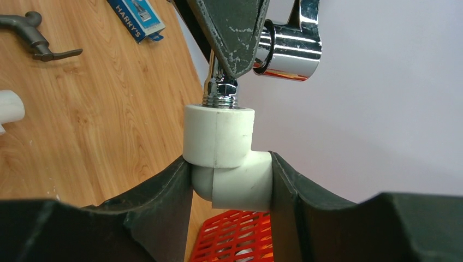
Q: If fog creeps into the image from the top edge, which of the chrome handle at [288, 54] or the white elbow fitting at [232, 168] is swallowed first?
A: the chrome handle
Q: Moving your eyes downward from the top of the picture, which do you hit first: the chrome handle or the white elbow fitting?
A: the chrome handle
